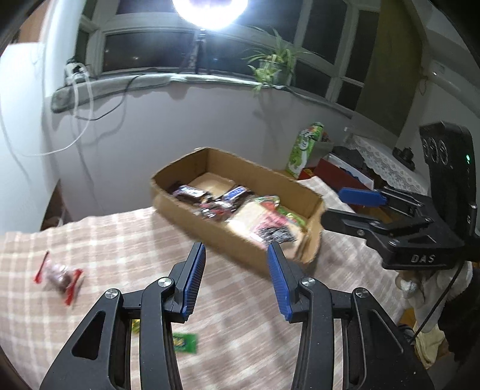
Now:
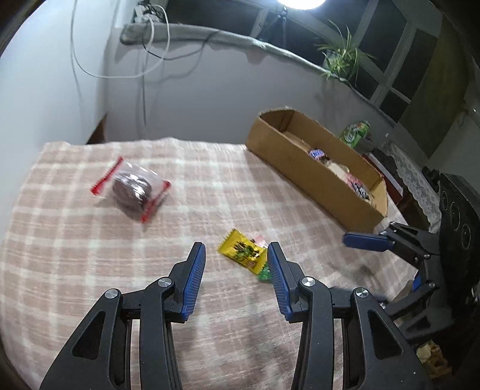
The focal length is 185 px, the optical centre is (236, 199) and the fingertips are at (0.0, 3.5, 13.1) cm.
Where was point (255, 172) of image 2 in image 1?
[159, 238]
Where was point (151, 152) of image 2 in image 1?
[71, 237]
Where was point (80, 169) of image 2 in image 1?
[30, 257]
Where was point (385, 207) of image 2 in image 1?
[316, 243]
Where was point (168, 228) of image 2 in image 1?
[86, 306]
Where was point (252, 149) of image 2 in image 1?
[159, 210]
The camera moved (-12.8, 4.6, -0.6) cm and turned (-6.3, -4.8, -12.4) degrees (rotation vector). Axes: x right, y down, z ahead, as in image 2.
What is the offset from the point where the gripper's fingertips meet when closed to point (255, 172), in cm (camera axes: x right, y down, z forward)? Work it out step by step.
Match in image 1: (159, 238)
Lens distortion: too large to triangulate
Depth by eye ≈ 27.2 cm
Right of the camera = (x − centre x) × depth / focal length = (255 − 236) × 27.2 / 185 = 2.8 cm
Down from the camera = (y − centre y) × depth / focal length = (172 − 199) × 27.2 / 185 = -4.0 cm
Offset = (right, down, depth) − fingertips = (2.8, -4.0, 27.2) − (0.0, 3.5, 13.1) = (2.8, -7.5, 14.1) cm
Between the fingers? no
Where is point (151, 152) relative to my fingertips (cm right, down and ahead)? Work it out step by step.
Match in image 1: (71, 237)
Lens distortion: too large to triangulate
Depth by eye ≈ 23.0 cm
Right of the camera ≈ -11.8 cm
Down from the camera ≈ -6.5 cm
Offset = (right, down, depth) − fingertips = (-11.8, -6.5, 23.0) − (0.0, 3.5, 13.1) = (-11.8, -10.0, 9.9) cm
Between the fingers? no
